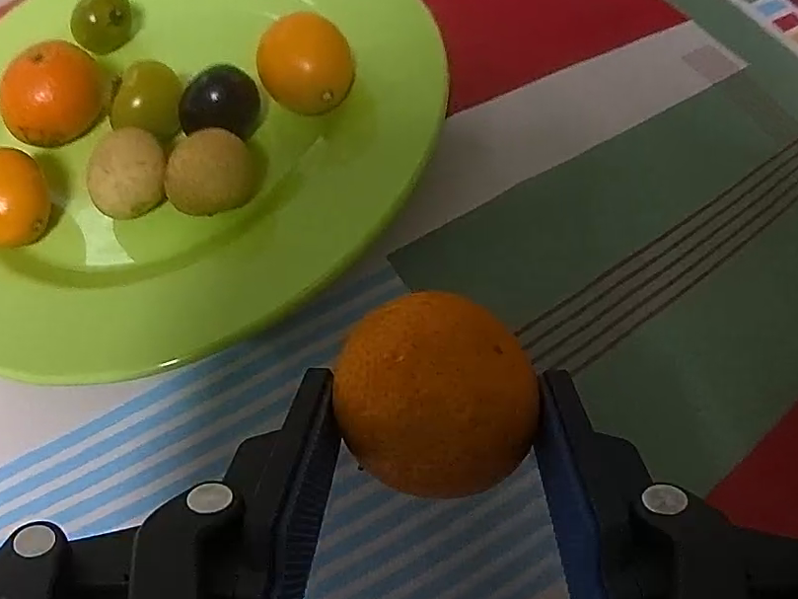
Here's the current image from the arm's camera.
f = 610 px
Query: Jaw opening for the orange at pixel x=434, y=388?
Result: About 0.035 metres.
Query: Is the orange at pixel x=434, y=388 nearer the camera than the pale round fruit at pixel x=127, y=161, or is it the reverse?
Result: The orange.
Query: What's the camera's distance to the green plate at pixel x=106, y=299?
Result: About 0.152 metres.
